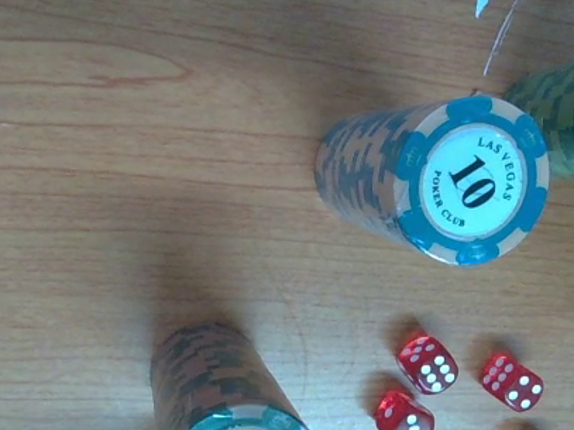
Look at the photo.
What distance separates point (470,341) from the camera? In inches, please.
8.6 inches

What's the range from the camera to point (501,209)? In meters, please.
0.138 meters

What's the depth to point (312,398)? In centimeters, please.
20.6 centimeters

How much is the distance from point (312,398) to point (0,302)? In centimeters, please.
11.7 centimeters

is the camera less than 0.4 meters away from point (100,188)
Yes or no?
yes

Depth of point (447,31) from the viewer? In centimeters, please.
20.2 centimeters

